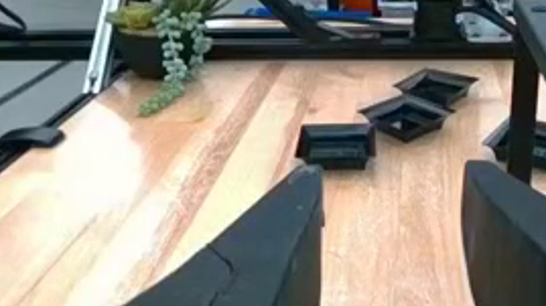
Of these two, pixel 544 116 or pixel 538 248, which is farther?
pixel 544 116

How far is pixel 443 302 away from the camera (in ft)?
1.204

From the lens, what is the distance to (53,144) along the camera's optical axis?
0.600 meters

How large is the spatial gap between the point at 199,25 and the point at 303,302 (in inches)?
25.85

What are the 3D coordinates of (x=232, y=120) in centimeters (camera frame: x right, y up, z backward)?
(-3.6, 3.2, -62.2)

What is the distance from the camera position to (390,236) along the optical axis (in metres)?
0.430

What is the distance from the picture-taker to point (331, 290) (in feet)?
1.269

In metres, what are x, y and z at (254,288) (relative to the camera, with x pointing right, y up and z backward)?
(-0.002, -0.013, -0.067)

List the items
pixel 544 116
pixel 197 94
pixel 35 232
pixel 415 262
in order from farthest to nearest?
1. pixel 197 94
2. pixel 544 116
3. pixel 35 232
4. pixel 415 262

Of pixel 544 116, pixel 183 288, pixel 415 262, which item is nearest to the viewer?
pixel 183 288

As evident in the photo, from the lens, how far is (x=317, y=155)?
518mm

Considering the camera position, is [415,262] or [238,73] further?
[238,73]

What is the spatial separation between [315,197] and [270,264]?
2.1 cm

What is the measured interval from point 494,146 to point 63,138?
376 millimetres

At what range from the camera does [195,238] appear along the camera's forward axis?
0.446 meters

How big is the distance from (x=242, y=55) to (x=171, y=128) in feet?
0.647

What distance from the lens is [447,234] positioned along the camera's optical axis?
0.427 metres

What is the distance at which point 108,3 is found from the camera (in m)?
0.748

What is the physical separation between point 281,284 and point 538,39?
0.257m

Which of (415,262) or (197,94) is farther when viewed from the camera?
(197,94)

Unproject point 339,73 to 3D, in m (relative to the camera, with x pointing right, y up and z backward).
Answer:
(0.074, 0.087, -0.711)

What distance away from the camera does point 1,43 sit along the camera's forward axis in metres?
0.848

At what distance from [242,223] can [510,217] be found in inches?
1.31
